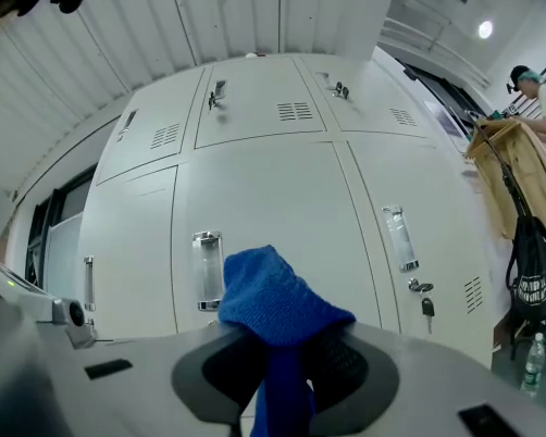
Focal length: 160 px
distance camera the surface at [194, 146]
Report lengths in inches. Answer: That's 12.1 in.
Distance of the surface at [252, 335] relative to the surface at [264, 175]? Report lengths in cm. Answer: 23.6 cm or so.
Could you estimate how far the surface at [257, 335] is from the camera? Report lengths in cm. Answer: 7.2 cm, roughly.
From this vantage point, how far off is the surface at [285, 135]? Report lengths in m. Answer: 0.300 m, roughly.
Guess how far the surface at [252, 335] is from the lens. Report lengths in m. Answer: It's about 0.071 m away.
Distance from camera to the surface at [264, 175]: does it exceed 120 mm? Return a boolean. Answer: true
